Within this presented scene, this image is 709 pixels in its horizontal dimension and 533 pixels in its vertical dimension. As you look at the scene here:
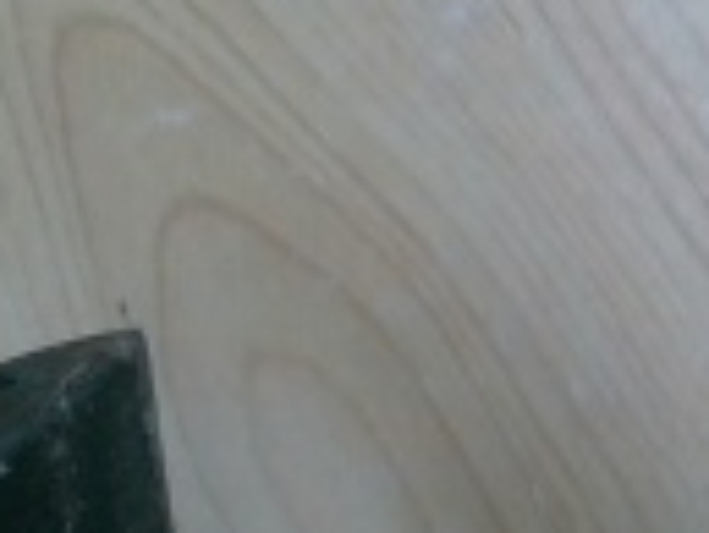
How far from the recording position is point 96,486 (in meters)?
0.09

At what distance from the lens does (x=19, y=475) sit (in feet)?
0.26

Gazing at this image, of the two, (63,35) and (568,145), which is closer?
(568,145)

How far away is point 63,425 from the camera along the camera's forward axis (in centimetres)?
8.5

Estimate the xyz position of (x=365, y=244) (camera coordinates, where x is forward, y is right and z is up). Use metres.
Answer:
(0.138, 0.002, 0.002)

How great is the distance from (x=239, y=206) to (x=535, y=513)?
0.165 ft

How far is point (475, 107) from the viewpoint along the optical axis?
0.457 feet

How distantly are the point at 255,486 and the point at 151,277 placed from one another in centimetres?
2.8

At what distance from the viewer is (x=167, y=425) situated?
139 mm

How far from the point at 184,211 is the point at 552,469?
53 mm

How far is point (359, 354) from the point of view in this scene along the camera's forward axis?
0.13 metres

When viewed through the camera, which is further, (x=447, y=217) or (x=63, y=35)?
(x=63, y=35)

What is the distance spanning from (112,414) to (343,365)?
0.04 meters

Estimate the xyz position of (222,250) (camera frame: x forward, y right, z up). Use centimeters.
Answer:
(14.4, -1.4, 0.2)

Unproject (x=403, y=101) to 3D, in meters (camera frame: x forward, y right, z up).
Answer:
(0.142, 0.006, 0.019)

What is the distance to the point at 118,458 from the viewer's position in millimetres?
92

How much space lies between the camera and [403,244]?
0.14 metres

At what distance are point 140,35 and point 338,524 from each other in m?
0.07

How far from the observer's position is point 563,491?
0.400 feet

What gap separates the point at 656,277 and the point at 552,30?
1.30 inches
